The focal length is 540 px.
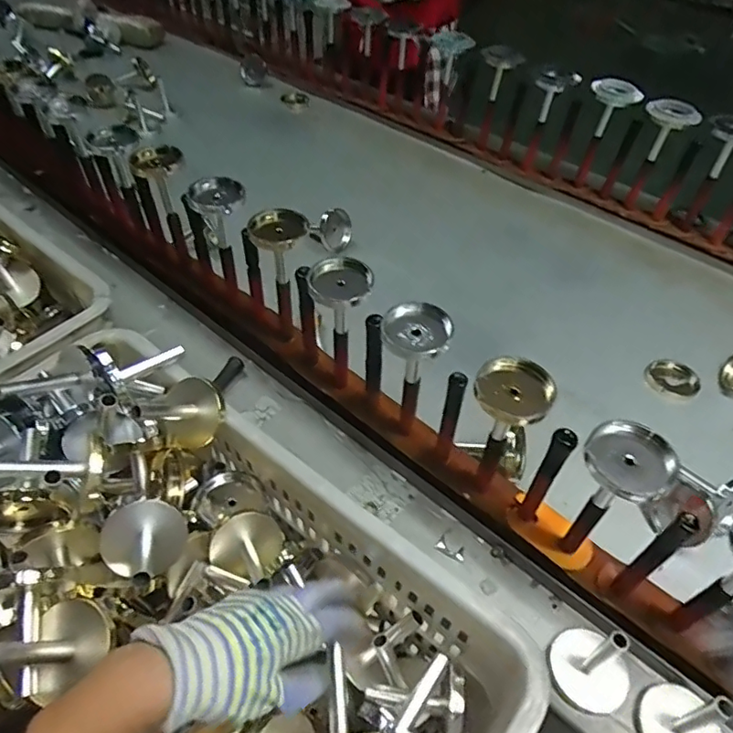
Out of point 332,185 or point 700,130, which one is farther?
point 332,185

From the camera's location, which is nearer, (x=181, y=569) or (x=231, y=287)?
(x=181, y=569)

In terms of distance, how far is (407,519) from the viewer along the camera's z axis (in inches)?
22.54

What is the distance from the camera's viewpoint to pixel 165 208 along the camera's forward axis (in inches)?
29.80

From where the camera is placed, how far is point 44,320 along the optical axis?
0.68m

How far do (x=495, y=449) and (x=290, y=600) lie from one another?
237 millimetres

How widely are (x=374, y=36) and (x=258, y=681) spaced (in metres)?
1.19

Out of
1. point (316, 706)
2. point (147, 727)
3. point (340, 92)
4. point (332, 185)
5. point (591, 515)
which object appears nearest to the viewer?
point (147, 727)

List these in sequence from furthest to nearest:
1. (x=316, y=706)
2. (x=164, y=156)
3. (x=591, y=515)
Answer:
1. (x=164, y=156)
2. (x=591, y=515)
3. (x=316, y=706)

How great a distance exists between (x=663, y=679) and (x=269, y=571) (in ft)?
1.14

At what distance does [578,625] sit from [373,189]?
2.624 feet

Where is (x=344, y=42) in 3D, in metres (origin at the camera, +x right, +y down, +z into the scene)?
(-0.050, -0.722, 1.212)

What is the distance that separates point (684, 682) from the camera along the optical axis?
17.57 inches

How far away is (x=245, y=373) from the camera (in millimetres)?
704

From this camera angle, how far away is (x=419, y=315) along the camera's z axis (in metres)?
0.50

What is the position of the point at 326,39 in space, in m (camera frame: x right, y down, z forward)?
(-0.094, -0.773, 1.285)

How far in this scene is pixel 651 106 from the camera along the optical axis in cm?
84.1

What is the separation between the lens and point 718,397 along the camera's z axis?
699 millimetres

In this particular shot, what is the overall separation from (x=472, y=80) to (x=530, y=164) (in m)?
0.19

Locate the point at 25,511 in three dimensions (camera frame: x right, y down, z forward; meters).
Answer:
(-0.275, 0.117, 0.437)

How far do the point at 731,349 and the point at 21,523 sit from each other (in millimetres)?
849

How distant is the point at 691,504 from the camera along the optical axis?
536mm

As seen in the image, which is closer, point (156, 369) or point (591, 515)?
point (591, 515)
